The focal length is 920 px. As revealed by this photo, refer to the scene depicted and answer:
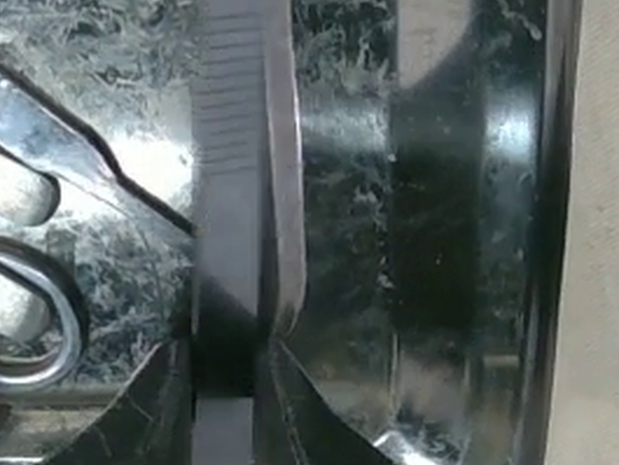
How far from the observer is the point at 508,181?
0.489 ft

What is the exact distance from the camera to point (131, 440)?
0.327 feet

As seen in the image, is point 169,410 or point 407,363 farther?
point 407,363

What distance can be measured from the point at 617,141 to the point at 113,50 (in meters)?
0.078

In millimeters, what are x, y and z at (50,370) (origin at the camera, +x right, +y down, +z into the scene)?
(-48, 25, 165)

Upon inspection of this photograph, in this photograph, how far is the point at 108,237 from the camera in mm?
156

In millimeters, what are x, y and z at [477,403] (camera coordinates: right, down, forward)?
(29, 29, 160)

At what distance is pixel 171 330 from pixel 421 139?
2.13 inches

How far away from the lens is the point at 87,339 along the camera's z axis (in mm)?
163

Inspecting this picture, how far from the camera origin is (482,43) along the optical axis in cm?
14.2

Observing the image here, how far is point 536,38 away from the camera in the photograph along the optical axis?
0.454 ft

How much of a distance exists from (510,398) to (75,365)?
7.7cm

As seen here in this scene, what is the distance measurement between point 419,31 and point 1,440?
10.7 cm

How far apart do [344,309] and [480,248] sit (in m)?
0.025

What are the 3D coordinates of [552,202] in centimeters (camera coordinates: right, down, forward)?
(3.8, -0.5, 14.9)

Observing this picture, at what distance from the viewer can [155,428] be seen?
103 millimetres

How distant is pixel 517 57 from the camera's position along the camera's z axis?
141mm

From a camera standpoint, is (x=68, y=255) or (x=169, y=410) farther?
(x=68, y=255)

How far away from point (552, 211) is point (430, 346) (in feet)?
0.099

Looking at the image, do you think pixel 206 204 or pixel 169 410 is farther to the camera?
pixel 206 204

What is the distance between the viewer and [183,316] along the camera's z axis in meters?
0.160
